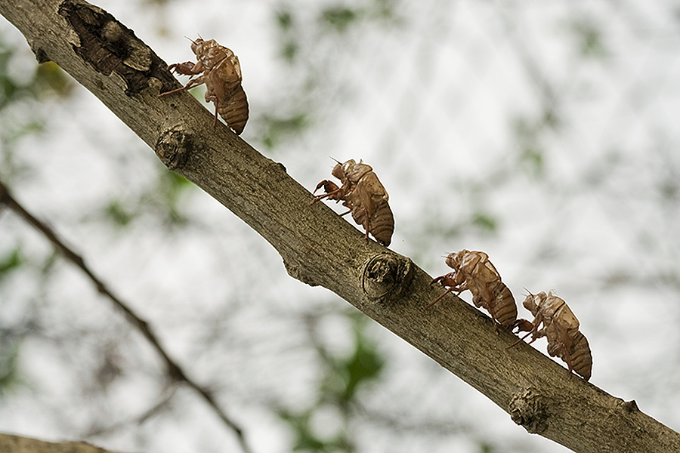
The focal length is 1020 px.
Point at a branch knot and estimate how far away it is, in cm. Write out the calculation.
Pixel: (386, 276)
Edges: (364, 293), (409, 260)
Span in pixels = sqrt((409 - 364)**2 + (293 - 260)**2) = 56 px
Physical span ~ 1.7 cm
Distance from the camera = focal length * physical span / span in pixels = 1020 * 1.7 / 56 = 31.0 cm
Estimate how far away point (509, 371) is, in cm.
31.5
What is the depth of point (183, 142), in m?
0.314
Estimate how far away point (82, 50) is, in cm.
31.6
